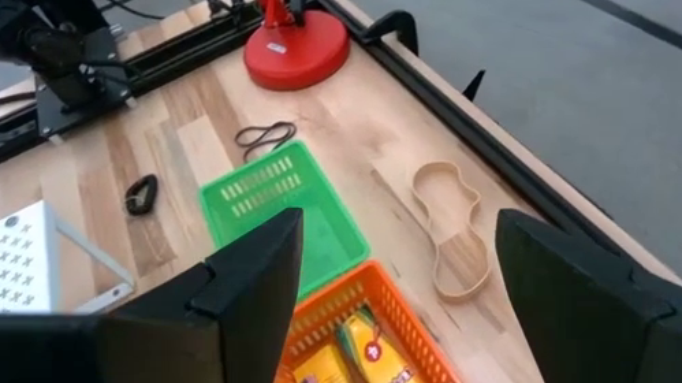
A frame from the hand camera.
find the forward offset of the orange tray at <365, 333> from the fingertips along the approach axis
7.1 in
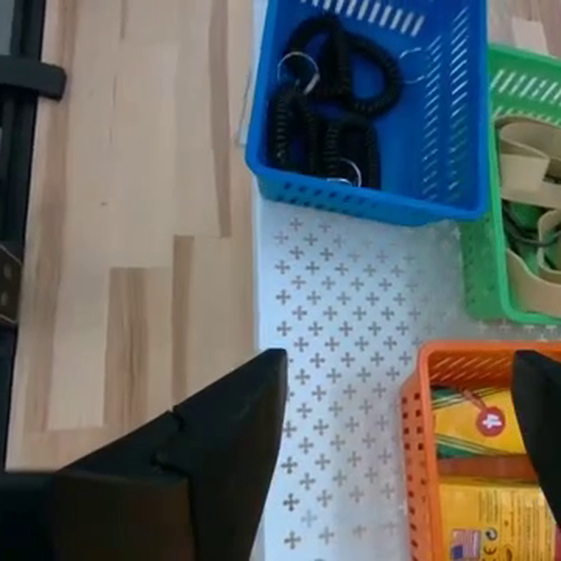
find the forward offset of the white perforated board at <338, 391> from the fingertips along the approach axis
4.7 in
